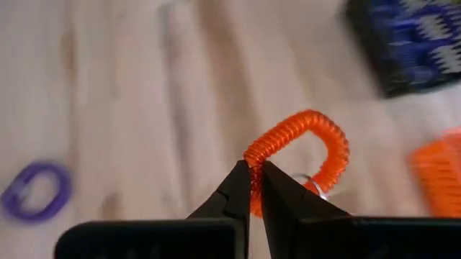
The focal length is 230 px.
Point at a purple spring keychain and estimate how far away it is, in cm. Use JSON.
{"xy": [11, 198], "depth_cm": 20.2}
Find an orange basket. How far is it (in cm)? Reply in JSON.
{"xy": [434, 159], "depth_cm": 21.2}
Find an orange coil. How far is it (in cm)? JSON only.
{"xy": [307, 119], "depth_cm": 10.7}
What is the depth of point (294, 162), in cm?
23.4
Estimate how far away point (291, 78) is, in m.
0.260
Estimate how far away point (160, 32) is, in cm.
26.2
